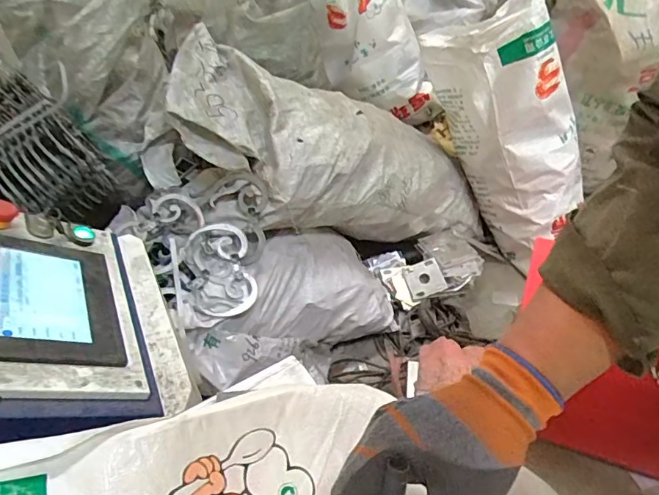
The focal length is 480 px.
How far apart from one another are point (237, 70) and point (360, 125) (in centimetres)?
31.9

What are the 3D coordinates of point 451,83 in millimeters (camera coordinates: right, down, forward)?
(324, -435, 1272)

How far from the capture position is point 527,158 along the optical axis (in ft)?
4.195

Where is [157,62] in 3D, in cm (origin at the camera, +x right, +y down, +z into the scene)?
(-44.1, -47.5, 123.0)

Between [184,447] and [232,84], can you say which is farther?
[232,84]

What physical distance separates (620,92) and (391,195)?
2.490 feet

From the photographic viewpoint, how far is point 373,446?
1.018 ft

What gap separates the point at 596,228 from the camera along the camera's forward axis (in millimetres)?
343

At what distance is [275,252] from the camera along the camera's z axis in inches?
42.65

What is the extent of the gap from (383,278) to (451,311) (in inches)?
8.06

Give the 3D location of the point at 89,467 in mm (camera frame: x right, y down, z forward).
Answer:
(-167, 153, 334)

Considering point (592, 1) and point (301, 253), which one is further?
point (592, 1)

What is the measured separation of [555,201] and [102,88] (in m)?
1.213

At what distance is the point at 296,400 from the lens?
0.404 metres

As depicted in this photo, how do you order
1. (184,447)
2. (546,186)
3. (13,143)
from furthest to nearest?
(546,186) → (13,143) → (184,447)

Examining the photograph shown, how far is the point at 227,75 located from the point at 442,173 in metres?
0.651

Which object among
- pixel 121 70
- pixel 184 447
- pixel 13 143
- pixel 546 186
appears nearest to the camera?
pixel 184 447

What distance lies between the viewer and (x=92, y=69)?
3.729 feet

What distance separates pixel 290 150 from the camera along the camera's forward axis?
1.049 m

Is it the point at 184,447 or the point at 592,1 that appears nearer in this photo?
the point at 184,447

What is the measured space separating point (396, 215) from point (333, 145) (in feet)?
0.951

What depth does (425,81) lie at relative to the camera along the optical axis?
1.581m

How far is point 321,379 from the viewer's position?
114.6 cm
